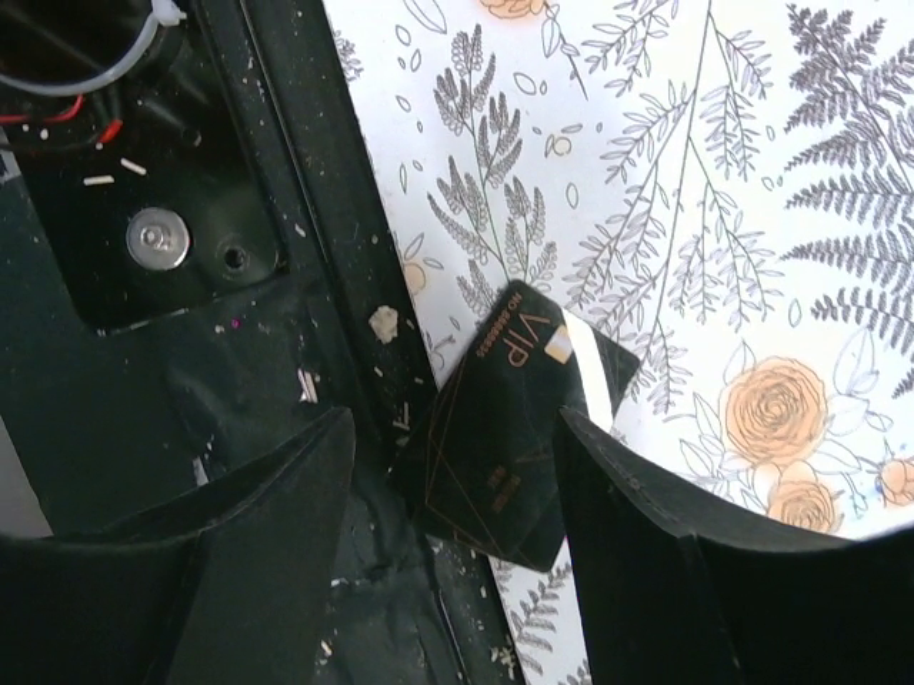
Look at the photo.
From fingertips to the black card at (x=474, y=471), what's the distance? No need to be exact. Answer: 5 cm
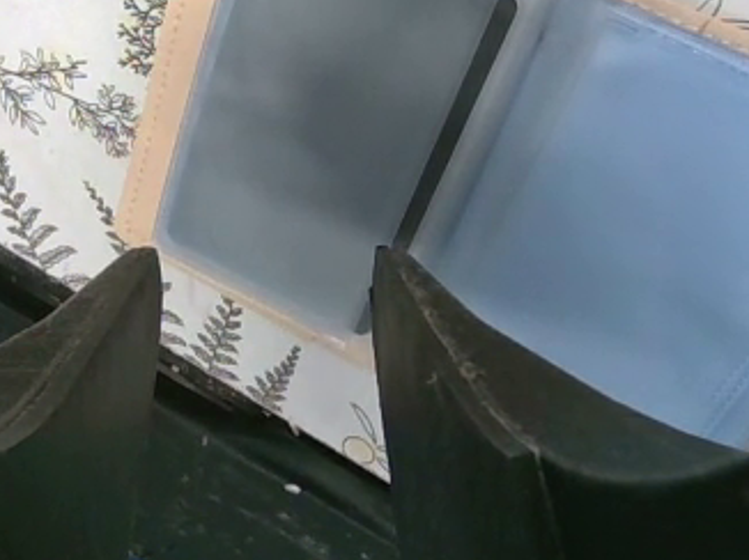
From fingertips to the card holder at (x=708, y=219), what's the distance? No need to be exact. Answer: 8 cm
